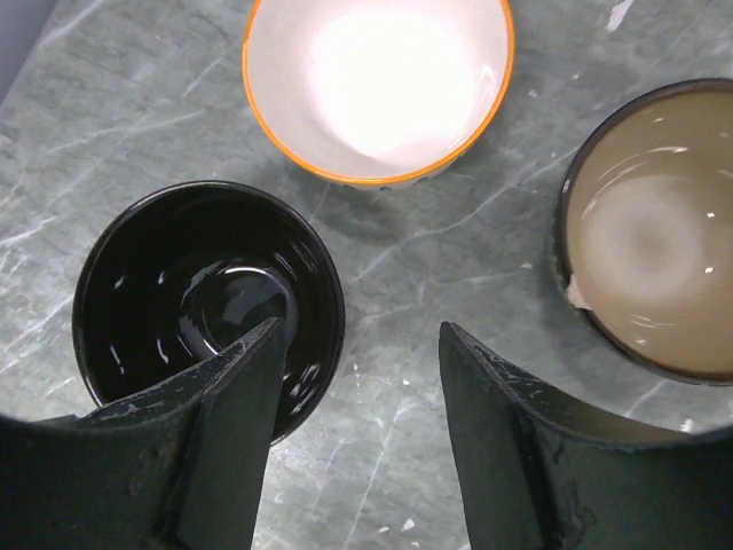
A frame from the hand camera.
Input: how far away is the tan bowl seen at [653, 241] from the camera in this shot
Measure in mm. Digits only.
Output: 208
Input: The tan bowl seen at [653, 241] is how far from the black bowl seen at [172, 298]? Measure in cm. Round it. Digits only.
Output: 23
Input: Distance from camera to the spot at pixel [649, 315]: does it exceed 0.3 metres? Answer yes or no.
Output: No.
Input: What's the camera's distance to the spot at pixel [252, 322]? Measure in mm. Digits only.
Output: 220
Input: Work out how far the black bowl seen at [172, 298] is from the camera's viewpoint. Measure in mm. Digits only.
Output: 213
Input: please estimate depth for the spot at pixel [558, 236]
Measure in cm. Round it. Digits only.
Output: 17
